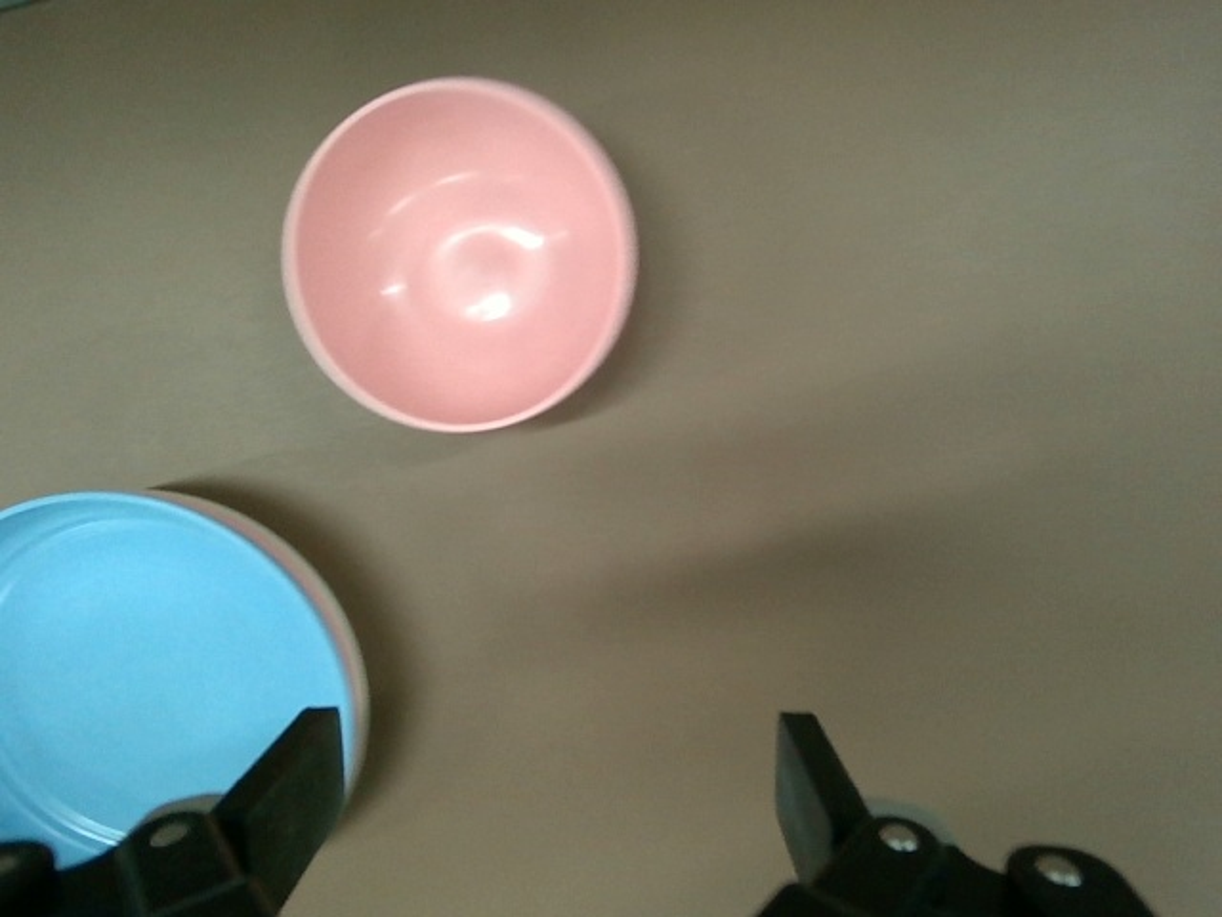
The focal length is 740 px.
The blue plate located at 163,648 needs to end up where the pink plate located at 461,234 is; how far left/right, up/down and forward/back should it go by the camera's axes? 14.6 centimetres to the right; 19.0 centimetres up; 2.0 centimetres back
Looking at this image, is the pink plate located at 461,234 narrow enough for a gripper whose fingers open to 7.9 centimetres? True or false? false
